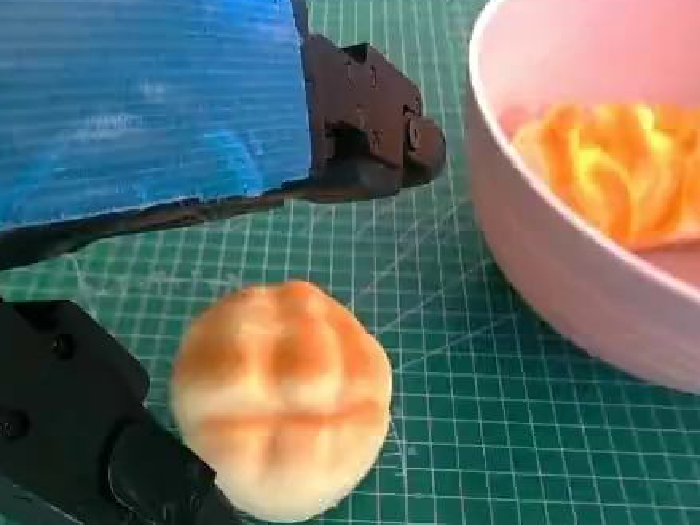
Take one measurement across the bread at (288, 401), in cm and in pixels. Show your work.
Actual span ≈ 6.8 cm
Edge pixels: (214, 303), (354, 488)
Span in pixels = √((354 − 214)² + (488 − 303)²) = 232 px
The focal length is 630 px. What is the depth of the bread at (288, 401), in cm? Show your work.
Distance from the camera = focal length × actual span ÷ span in pixels = 630 × 6.8 ÷ 232 = 18.5 cm
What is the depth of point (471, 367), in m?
0.242
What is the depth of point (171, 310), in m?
0.254
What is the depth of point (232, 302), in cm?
19.2
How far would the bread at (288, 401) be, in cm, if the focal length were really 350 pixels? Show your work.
Distance from the camera = focal length × actual span ÷ span in pixels = 350 × 6.8 ÷ 232 = 10.3 cm
